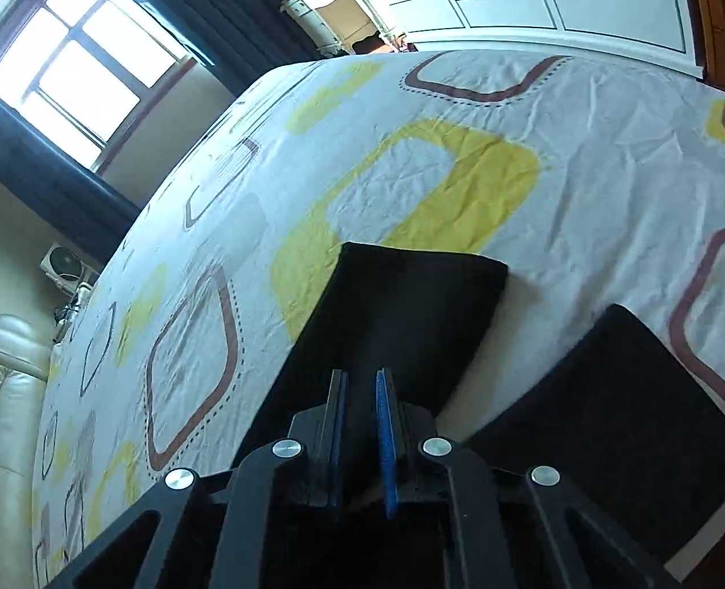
the bed sheet at column 533, row 107 camera range ... 29 centimeters
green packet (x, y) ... not found
